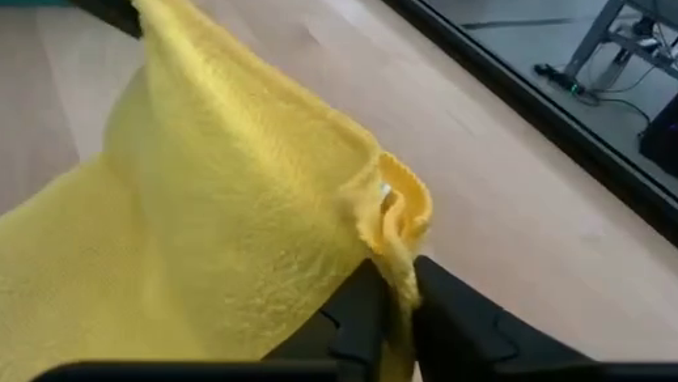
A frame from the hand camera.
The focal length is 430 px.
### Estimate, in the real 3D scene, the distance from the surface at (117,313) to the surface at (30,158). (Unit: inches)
The distance is about 4.3 in.

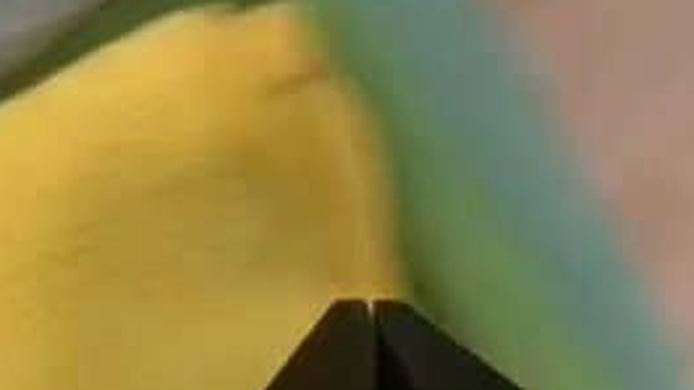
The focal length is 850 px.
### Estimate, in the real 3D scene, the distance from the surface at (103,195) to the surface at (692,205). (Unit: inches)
The distance is about 5.5 in.

